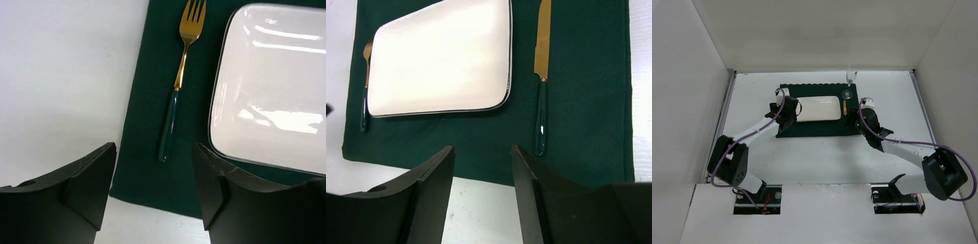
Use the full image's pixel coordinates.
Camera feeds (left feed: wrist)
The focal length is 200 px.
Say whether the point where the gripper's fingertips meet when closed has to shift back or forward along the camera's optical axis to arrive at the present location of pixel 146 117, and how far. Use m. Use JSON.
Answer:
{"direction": "forward", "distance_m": 0.081}

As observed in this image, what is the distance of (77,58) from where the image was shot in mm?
245

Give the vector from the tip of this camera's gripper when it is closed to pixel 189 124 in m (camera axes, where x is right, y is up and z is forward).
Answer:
(0.034, 0.016, 0.079)

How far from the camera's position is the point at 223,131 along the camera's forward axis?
20.8 cm

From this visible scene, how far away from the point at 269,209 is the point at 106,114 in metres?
0.218

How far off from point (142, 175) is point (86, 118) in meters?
0.097

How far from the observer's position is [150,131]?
9.06 inches

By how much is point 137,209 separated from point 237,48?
0.698 ft

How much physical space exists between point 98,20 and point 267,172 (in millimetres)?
270

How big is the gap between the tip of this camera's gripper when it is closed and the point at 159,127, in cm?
8.1

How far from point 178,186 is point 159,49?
15.9 centimetres

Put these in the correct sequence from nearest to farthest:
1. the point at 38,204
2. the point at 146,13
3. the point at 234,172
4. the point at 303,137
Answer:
the point at 38,204 < the point at 234,172 < the point at 303,137 < the point at 146,13

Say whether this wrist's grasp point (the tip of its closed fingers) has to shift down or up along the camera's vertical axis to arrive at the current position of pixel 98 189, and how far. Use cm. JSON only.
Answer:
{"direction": "down", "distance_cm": 1.9}

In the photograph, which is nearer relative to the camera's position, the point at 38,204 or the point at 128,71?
the point at 38,204

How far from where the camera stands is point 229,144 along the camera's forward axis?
20.6cm

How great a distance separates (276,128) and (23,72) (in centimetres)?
31.2

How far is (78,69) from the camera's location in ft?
0.805

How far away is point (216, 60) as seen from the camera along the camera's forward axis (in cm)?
22.6

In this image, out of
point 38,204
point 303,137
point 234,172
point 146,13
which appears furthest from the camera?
point 146,13

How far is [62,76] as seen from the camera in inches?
9.72

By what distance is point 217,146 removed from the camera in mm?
201

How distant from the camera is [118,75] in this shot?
0.792 feet

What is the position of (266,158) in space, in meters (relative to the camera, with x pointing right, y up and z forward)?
(0.102, -0.034, 0.199)

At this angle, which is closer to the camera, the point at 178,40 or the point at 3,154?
the point at 178,40

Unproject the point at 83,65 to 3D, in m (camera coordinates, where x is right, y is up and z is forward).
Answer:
(-0.100, 0.074, 0.245)

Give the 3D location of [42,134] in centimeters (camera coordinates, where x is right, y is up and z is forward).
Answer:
(-15.4, -1.2, 24.9)

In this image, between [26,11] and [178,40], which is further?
[26,11]
